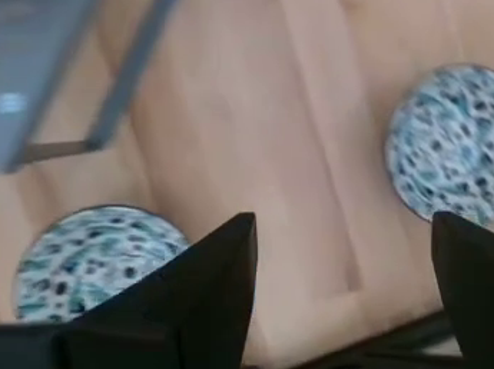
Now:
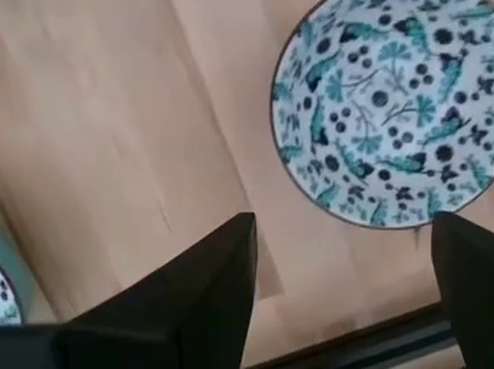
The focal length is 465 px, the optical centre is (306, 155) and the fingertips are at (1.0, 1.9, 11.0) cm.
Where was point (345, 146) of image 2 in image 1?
[415, 177]
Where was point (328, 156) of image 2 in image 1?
[407, 183]
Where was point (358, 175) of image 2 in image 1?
[426, 196]
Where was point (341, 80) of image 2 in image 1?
[413, 133]
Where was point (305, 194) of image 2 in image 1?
[406, 205]
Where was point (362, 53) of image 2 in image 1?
[427, 115]
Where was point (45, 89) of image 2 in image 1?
[208, 130]
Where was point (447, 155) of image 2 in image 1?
[483, 183]
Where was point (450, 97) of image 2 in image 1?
[483, 146]
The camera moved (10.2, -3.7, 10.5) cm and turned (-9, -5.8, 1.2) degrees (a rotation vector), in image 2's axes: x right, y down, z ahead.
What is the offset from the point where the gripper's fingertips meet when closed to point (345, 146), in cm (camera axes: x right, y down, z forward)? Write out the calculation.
Match in image 1: (415, 177)
Lens distortion: small
Corrected for the turn = (415, 177) rotated by (9, 5.8, -1.2) degrees = (467, 100)
Shift in x = 467 - 345 = 122 px
Pixels from centre = 467 - 306 = 161 px
Depth = (focal length · move right - pixels from centre · move ahead) / shift = (465 · 10.2 - 161 · 10.5) / 122 = (4743 - 1690.5) / 122 = 3052.5 / 122 = 25.0 cm
Right of the camera = (x - centre x) · depth / focal length = (345 - 306) · 25.0 / 465 = 2.1 cm
Down from the camera = (y - centre y) · depth / focal length = (146 - 155) · 25.0 / 465 = -0.5 cm
From the fingertips = (right, down, depth) - fingertips = (2.1, -0.5, 25.0) - (1.0, 1.9, 11.0) = (1.1, -2.4, 14.0) cm
Between the fingers? no
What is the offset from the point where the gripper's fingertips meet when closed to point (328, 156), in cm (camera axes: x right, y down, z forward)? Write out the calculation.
Match in image 1: (407, 183)
Lens distortion: small
Corrected for the turn = (407, 183) rotated by (9, 5.8, -1.2) degrees = (458, 107)
Shift in x = 458 - 328 = 130 px
Pixels from centre = 458 - 306 = 152 px
Depth = (focal length · move right - pixels from centre · move ahead) / shift = (465 · 10.2 - 152 · 10.5) / 130 = (4743 - 1596) / 130 = 3147 / 130 = 24.2 cm
Right of the camera = (x - centre x) · depth / focal length = (328 - 306) · 24.2 / 465 = 1.1 cm
Down from the camera = (y - centre y) · depth / focal length = (156 - 155) · 24.2 / 465 = 0.1 cm
From the fingertips = (right, down, depth) - fingertips = (1.1, 0.1, 24.2) - (1.0, 1.9, 11.0) = (0.1, -1.8, 13.2) cm
Between the fingers? no
